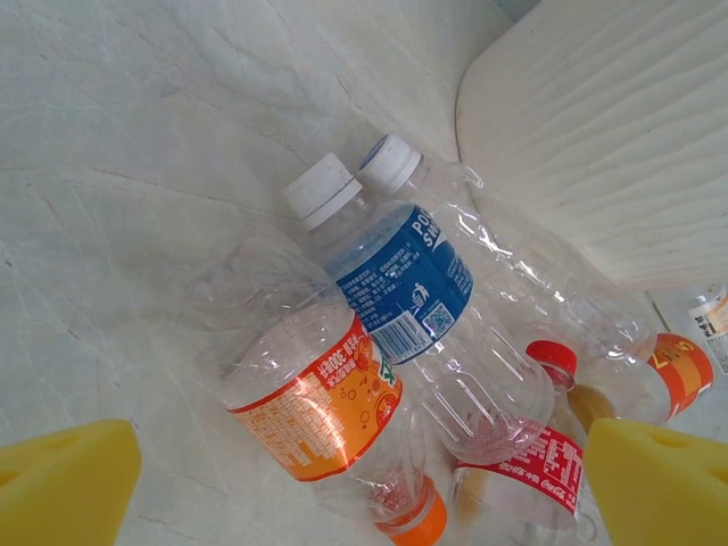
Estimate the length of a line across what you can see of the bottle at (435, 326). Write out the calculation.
True size ≈ 15.9 cm
Opposite edges: (317, 163), (522, 447)
Size in the image = √((522 − 317)² + (447 − 163)²) = 350 px
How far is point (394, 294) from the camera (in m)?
0.180
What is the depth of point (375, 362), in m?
0.169
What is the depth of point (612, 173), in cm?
22.3
